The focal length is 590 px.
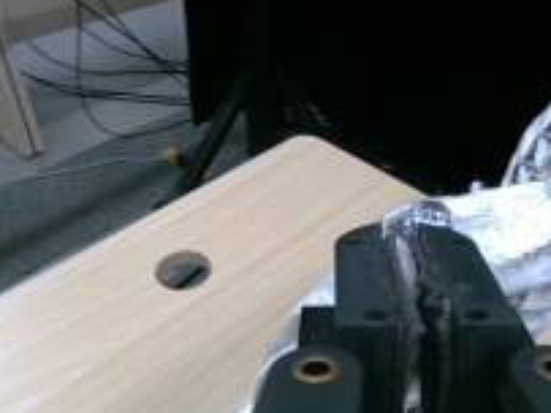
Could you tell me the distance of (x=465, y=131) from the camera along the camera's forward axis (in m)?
1.35

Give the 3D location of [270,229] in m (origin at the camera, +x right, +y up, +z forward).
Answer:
(-0.003, -0.023, 0.587)

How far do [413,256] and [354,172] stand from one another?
1.860 ft

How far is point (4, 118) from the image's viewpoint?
176.9cm

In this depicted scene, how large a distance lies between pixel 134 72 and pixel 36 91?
0.32 metres

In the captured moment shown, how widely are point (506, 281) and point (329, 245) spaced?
0.47 m

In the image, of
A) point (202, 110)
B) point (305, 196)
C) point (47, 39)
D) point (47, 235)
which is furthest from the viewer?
point (47, 39)

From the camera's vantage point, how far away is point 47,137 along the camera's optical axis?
6.082ft

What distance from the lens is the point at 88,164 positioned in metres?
1.75

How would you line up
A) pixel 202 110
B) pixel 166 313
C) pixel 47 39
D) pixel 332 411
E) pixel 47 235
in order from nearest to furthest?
pixel 332 411 < pixel 166 313 < pixel 47 235 < pixel 202 110 < pixel 47 39

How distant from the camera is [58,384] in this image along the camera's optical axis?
1.499ft

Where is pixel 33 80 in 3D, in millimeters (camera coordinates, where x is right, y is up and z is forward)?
(-791, 416, 2093)

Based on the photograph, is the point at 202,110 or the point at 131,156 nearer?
the point at 202,110

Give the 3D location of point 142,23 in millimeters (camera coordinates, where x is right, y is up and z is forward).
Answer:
(-515, 723, 2452)

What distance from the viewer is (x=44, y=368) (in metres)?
0.47

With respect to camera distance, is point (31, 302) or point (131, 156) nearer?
point (31, 302)

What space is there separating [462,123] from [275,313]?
98.9 centimetres

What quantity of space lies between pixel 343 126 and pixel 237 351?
123.2 cm

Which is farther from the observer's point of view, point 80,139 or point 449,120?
point 80,139

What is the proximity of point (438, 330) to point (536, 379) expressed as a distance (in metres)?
0.02

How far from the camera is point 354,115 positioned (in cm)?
159.2

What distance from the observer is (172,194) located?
1609mm

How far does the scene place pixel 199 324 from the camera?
497 mm
